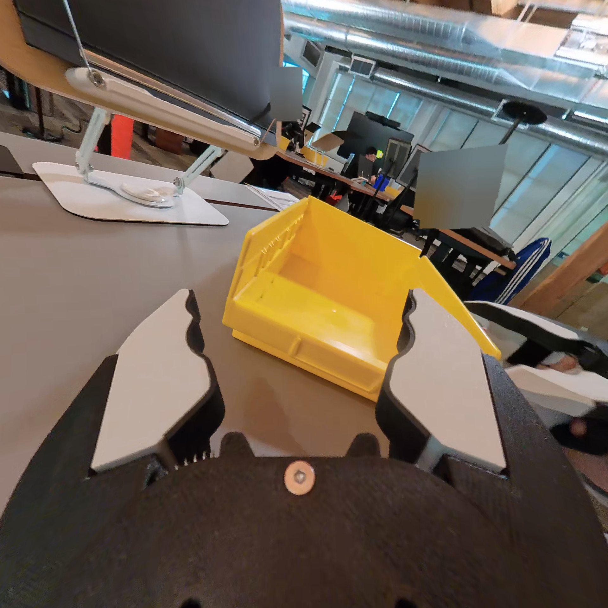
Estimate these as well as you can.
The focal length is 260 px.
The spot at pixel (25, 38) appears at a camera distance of 0.194 metres.
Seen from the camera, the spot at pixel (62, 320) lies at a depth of 0.186 metres.
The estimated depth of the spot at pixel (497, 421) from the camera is 0.064 metres.
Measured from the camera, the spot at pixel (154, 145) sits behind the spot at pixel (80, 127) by 0.674 metres.
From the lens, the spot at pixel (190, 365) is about 0.079 metres away.
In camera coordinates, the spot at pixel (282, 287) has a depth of 0.351 metres.
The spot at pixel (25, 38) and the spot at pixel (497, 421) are 0.372 metres apart.
